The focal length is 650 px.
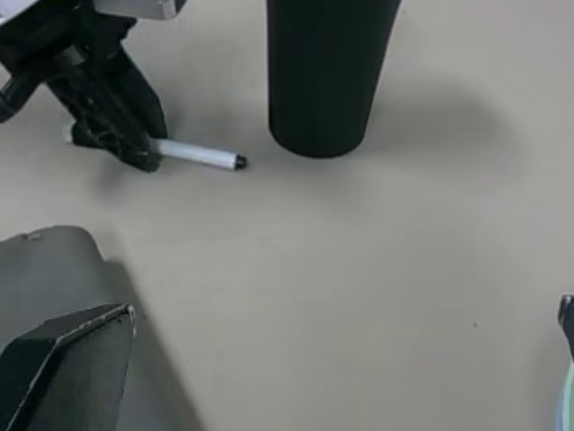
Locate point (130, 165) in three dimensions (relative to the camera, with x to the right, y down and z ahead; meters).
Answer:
(-0.082, -0.026, 0.342)

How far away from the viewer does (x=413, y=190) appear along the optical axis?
0.348 m

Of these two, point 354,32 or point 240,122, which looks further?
point 240,122

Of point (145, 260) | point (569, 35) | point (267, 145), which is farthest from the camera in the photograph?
point (569, 35)

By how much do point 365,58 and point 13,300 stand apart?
194mm

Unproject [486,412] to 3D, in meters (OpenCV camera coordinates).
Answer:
(0.077, 0.076, 0.249)

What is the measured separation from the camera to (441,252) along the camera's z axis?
31.7 cm

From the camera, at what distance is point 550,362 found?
0.882 feet

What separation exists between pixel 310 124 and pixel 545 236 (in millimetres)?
132

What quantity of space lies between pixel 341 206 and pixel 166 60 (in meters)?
0.162

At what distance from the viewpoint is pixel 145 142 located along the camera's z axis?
33.8cm

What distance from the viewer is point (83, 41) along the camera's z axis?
0.301 metres

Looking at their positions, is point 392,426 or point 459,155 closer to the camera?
point 392,426

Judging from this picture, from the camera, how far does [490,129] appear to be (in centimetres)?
39.1

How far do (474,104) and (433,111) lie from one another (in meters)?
0.028

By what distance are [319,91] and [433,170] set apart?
0.264 feet

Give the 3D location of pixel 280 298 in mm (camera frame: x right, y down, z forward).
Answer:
(-3, 37, 286)

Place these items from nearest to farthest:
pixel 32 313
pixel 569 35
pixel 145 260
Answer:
pixel 32 313
pixel 145 260
pixel 569 35

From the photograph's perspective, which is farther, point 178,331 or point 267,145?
point 267,145

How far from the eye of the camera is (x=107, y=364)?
0.092m

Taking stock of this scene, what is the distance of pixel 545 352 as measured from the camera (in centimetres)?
27.3

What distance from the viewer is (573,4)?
517mm

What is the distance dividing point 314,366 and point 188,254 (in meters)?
0.082
